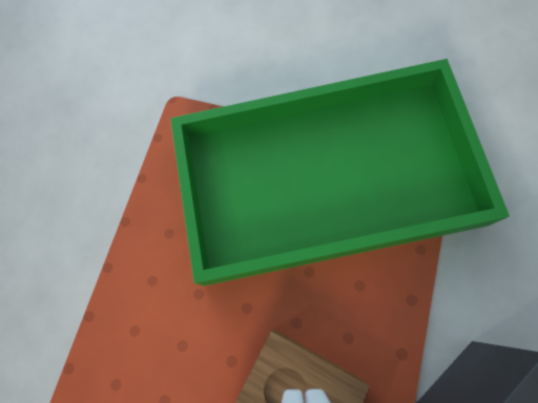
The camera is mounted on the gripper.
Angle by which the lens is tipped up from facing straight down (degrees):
17
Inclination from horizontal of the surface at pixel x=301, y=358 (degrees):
0
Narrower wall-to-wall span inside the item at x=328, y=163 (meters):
0.100
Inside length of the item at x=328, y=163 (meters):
0.180
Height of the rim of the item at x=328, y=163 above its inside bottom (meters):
0.020
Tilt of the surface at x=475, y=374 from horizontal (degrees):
90
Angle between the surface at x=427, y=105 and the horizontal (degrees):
0
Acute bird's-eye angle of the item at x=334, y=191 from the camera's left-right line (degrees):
11
